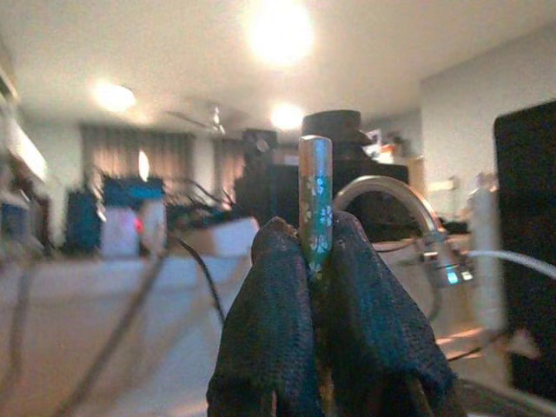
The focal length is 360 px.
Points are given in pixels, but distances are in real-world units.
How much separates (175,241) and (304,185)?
0.393 m

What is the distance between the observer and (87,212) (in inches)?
17.78

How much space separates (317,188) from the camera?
82 millimetres

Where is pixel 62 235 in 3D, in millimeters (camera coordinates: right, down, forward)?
(-272, 33, 436)

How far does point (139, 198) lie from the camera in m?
0.469

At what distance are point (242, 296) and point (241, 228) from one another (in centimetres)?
38.0

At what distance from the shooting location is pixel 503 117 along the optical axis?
0.563 metres

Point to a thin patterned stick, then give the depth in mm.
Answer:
(314, 200), 83 mm

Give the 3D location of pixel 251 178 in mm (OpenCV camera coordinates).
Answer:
(-54, -59, 671)

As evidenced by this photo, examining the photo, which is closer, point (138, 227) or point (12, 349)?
point (12, 349)

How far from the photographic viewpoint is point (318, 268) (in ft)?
0.265

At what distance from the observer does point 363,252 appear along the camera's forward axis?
0.245 ft

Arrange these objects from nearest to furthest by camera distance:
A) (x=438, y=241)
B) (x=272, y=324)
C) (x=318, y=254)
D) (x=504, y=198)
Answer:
(x=272, y=324), (x=318, y=254), (x=438, y=241), (x=504, y=198)

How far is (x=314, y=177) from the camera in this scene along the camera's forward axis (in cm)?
8.2

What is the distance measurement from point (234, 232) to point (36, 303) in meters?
0.222

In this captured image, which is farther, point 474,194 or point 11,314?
point 474,194

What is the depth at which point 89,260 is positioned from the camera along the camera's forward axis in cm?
39.9

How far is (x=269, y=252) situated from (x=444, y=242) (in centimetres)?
30.8
